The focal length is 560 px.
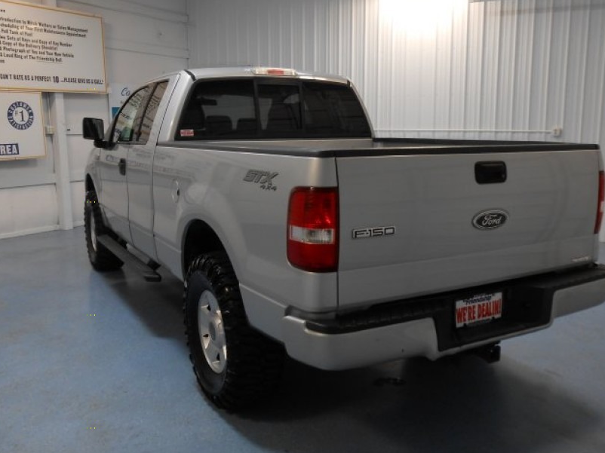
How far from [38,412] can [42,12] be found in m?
6.58

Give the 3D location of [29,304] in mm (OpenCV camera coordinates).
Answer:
(-2348, 670, 4895)

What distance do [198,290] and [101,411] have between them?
0.81 meters

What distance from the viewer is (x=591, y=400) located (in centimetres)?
299

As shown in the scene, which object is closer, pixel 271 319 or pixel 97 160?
pixel 271 319

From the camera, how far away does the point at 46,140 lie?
8.24m

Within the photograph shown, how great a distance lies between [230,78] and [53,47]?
17.8ft

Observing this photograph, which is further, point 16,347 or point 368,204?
point 16,347

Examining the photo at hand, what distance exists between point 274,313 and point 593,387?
2.05 metres

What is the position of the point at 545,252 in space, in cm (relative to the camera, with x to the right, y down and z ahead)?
(115, 12, 261)

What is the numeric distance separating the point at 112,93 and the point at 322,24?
11.7 ft

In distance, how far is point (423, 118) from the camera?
829 cm

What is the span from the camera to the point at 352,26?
866cm

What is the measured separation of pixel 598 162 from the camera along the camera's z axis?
2706mm

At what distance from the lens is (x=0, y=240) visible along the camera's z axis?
7817 millimetres

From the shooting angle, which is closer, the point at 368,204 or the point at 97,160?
the point at 368,204

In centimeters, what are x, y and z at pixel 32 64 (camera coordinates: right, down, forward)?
(-370, -223, 781)

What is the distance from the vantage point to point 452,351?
2340 millimetres

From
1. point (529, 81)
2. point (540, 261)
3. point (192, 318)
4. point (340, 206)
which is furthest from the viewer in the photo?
point (529, 81)

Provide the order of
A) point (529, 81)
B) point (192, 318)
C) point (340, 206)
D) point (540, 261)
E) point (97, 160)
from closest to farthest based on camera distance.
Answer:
point (340, 206) < point (540, 261) < point (192, 318) < point (97, 160) < point (529, 81)

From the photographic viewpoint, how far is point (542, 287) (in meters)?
2.53

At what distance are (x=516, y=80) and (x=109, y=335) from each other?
6.12m

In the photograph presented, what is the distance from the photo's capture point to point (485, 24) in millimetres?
7562
